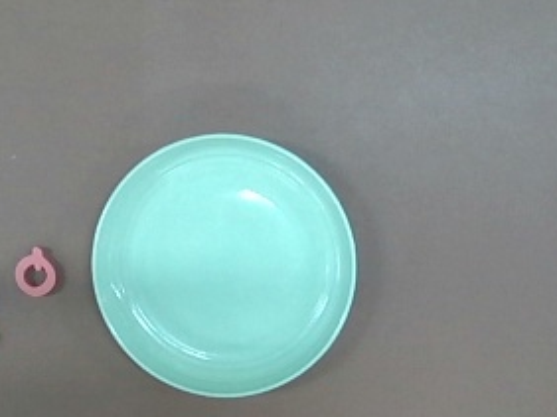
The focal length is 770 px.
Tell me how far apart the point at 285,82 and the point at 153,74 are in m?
0.100

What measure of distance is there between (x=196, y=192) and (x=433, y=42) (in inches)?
8.19

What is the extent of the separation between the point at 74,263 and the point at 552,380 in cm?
38.7

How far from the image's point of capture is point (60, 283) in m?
0.601

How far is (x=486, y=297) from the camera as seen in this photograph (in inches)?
23.14

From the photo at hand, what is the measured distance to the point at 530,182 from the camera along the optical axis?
1.911 feet

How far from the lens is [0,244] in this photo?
0.602 m

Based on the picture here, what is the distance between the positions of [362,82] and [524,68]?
0.391 feet

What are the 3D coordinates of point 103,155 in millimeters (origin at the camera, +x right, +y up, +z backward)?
(-134, 40, -595)

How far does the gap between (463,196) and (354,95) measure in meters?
0.112

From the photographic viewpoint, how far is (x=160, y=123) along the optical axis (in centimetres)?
59.2

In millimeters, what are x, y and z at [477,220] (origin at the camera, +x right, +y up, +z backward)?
(151, -10, -586)

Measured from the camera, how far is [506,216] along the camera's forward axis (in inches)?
23.01

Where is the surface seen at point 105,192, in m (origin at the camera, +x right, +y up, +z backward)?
(-0.134, 0.011, -0.596)

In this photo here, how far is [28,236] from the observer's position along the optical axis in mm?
601

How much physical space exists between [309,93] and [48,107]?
199mm

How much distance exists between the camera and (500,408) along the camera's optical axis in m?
0.591

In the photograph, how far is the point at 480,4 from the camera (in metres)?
0.578
